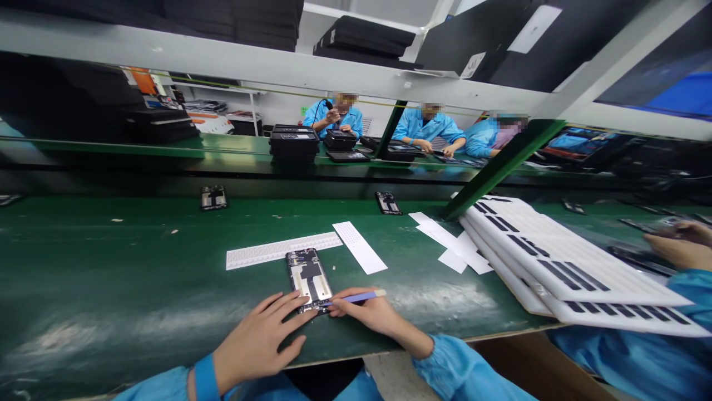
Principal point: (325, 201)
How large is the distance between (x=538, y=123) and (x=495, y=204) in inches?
14.74

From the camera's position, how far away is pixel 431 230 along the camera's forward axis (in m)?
0.564

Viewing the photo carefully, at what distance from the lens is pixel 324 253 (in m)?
0.439

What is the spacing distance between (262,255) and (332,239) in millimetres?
187

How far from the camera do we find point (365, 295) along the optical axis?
11.89 inches

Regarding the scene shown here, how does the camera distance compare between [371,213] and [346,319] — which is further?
[371,213]

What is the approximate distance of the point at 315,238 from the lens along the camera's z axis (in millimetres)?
480

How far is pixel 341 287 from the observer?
36.7 cm

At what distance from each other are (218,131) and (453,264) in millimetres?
1747

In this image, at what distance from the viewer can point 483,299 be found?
390mm

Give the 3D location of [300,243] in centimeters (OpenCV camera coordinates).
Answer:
(-6.6, 14.7, 45.8)

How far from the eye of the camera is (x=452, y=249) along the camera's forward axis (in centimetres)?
50.5

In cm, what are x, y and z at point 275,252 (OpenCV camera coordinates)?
(-12.1, 16.5, 42.5)

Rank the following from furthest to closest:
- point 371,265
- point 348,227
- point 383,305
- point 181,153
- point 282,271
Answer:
point 181,153, point 348,227, point 371,265, point 282,271, point 383,305

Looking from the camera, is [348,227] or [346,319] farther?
[348,227]

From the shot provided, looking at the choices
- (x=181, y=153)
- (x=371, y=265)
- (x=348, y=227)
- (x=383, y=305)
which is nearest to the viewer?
(x=383, y=305)

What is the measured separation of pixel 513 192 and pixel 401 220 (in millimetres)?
2089

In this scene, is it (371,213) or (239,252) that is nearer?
(239,252)

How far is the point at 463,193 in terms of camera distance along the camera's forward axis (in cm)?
54.3

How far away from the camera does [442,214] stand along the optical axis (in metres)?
0.639

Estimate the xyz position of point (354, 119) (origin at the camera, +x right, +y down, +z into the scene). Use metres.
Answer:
(0.219, -0.826, 1.341)

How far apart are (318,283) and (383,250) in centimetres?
20.5

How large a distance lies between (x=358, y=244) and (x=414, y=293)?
0.178m
